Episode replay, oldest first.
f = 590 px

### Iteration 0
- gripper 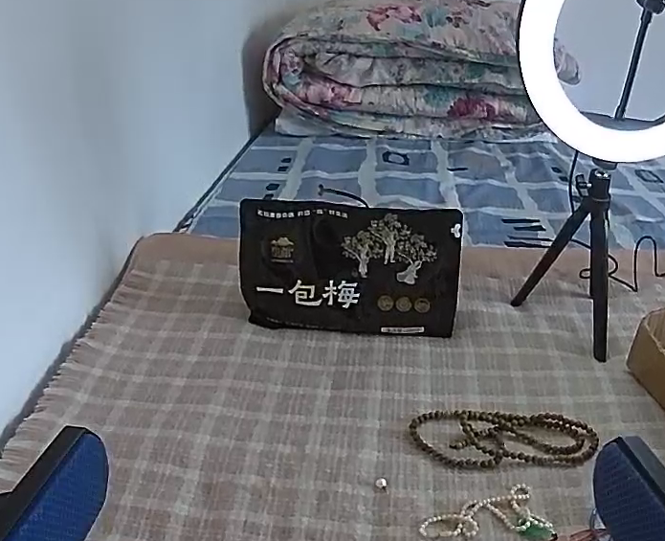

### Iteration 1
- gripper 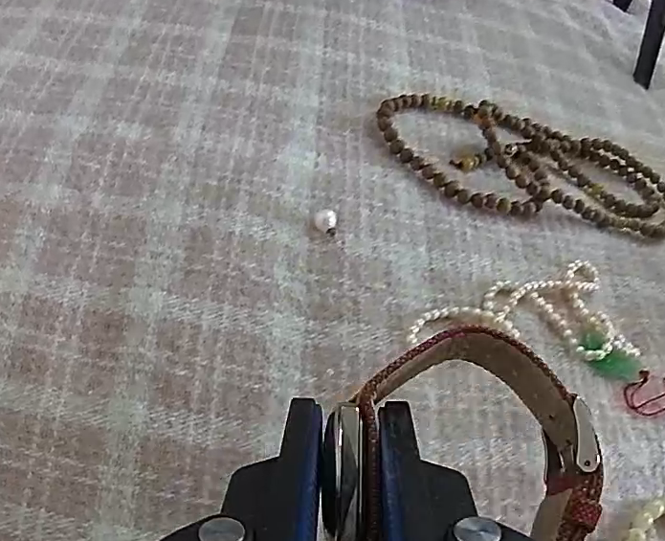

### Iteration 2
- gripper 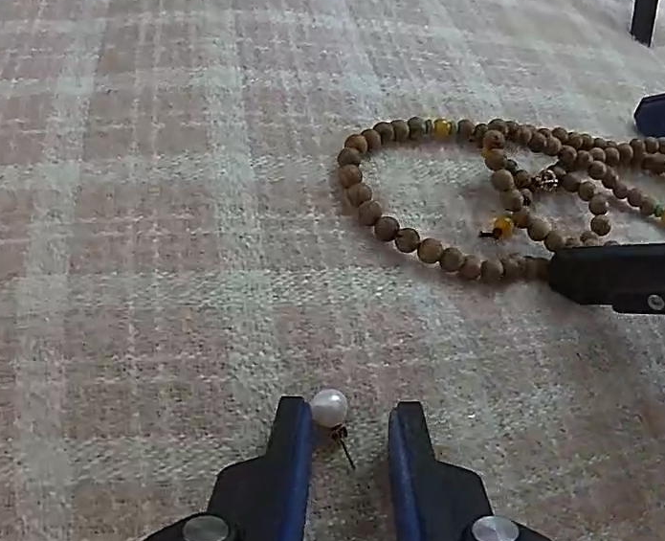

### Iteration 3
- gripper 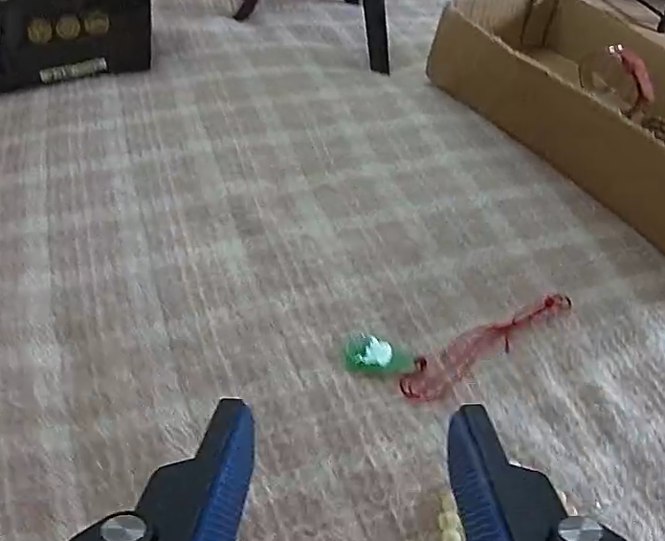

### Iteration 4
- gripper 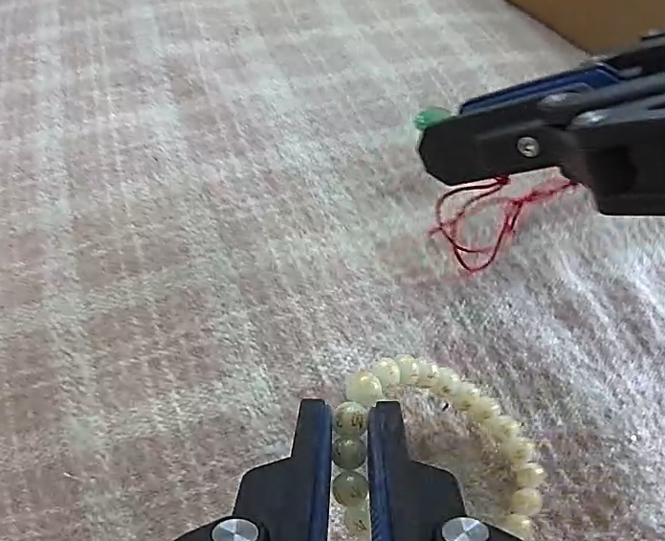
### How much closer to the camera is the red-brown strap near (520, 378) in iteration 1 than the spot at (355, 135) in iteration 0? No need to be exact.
126 cm.

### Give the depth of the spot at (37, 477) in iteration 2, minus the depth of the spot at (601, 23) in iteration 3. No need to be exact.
-33 cm.

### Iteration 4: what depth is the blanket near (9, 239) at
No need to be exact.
17 cm.

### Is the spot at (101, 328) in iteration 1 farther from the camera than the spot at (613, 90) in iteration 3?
No.

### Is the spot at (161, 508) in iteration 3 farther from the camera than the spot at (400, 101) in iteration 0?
No.

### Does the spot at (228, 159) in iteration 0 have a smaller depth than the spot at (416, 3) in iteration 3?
No.

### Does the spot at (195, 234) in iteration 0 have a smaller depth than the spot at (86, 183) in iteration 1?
No.

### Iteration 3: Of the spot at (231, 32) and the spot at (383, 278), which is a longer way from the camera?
The spot at (231, 32).

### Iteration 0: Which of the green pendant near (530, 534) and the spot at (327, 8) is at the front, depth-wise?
The green pendant near (530, 534).

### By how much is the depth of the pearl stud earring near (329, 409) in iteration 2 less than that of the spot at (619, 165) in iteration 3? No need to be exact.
19 cm.

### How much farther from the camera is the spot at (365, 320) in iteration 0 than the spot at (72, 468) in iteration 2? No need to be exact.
53 cm.

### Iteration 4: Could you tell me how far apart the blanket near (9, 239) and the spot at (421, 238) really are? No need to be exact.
14 cm.

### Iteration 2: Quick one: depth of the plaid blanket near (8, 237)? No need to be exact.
13 cm.

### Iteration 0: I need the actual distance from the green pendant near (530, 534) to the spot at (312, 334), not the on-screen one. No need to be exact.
33 cm.

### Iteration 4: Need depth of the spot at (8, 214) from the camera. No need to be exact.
18 cm.

